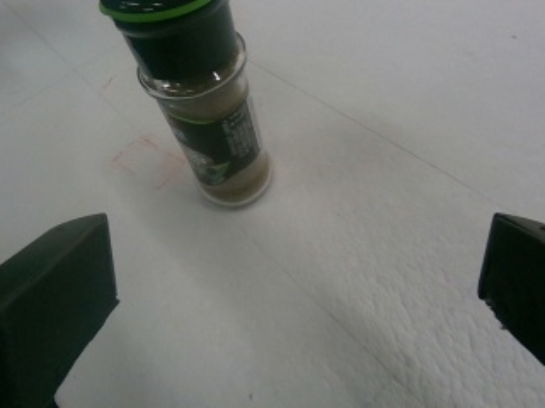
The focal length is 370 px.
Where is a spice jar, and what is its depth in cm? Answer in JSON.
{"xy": [186, 43], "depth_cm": 11.5}
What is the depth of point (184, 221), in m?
0.196
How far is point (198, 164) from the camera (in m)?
0.165
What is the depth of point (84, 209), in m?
0.213
